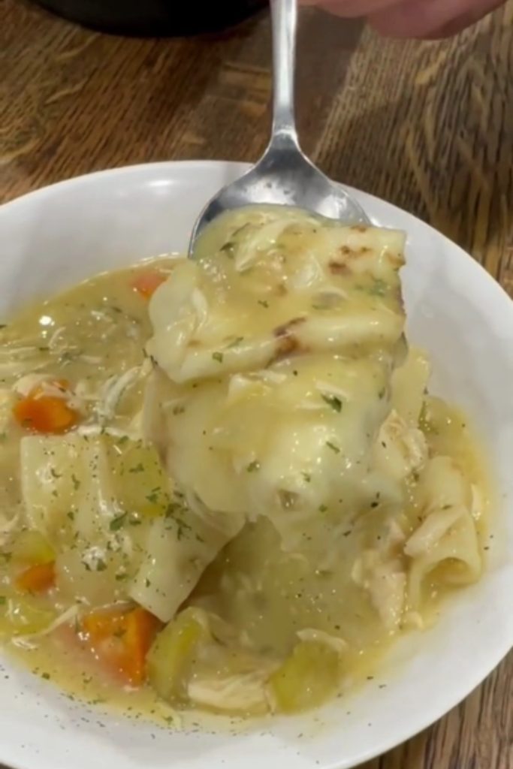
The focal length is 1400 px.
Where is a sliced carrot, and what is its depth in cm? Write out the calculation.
Position in the image: (122, 640)
Opposite edges: (98, 611), (146, 677)
Apparent span = sqrt((146 - 98)**2 + (677 - 611)**2) = 82 px
Actual span ~ 2.0 cm
Distance = focal length * actual span / apparent span = 1400 * 2.0 / 82 = 34.1 cm
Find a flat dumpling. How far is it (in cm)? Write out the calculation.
Position in the image: (278, 366)
Opposite edges: (248, 518), (310, 216)
Apparent span = sqrt((310 - 248)**2 + (518 - 216)**2) = 308 px
Actual span ~ 7.1 cm
Distance = focal length * actual span / apparent span = 1400 * 7.1 / 308 = 32.3 cm
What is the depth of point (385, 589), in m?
0.358
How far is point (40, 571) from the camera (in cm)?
36.6
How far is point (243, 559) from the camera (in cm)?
36.4
